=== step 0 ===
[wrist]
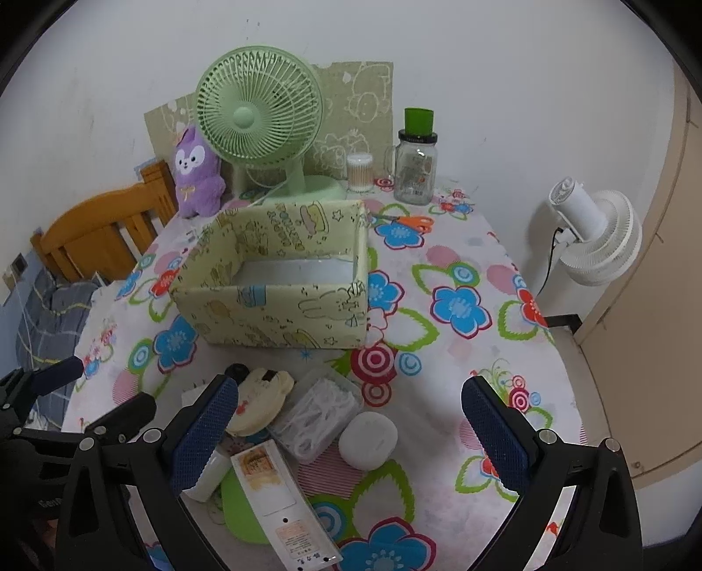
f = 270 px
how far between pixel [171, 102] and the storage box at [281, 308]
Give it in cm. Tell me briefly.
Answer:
About 61.7 centimeters.
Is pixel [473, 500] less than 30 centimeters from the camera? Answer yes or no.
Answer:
Yes
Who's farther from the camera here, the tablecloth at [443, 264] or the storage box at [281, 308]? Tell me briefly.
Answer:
the tablecloth
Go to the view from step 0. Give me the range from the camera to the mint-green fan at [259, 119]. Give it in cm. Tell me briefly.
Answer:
Looks like 30.3 centimeters.
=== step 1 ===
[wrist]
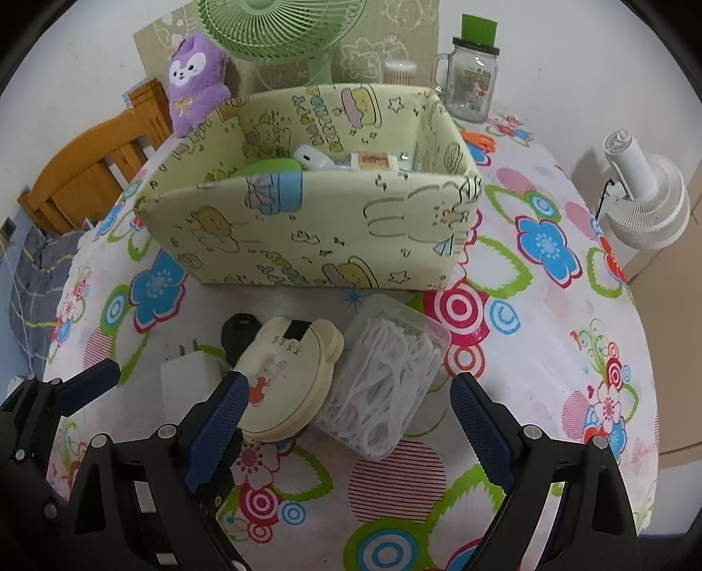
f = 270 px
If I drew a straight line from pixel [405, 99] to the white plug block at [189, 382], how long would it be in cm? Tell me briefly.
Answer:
They're about 27.3 centimeters apart.
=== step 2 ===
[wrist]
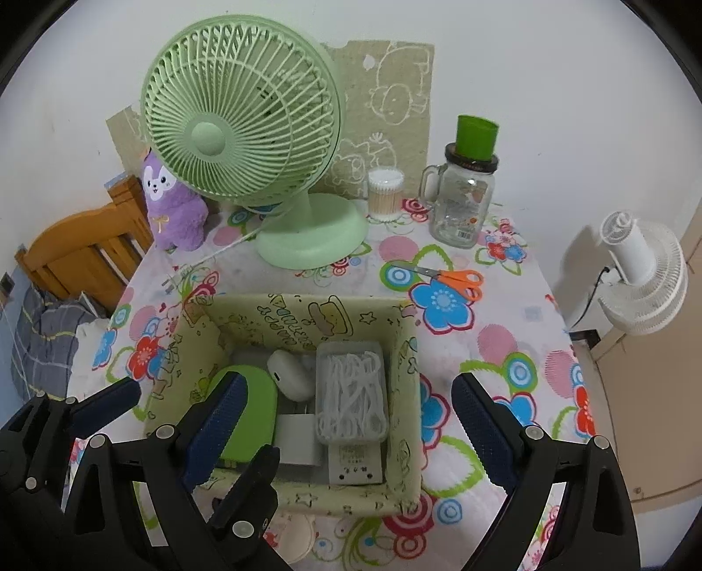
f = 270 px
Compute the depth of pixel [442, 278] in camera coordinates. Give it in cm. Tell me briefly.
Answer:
It's roughly 34.0 centimeters from the lens.
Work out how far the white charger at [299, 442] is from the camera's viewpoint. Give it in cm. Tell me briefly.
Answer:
It's about 20.2 centimeters away.
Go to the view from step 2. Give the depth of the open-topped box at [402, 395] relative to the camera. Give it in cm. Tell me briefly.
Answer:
Maybe 17.3 centimeters.
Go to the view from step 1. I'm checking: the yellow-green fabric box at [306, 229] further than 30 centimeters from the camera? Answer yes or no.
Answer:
No
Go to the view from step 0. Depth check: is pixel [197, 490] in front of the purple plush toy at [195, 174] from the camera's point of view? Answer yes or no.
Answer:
Yes
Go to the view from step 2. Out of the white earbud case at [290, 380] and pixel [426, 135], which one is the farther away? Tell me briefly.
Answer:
Pixel [426, 135], I'd say.
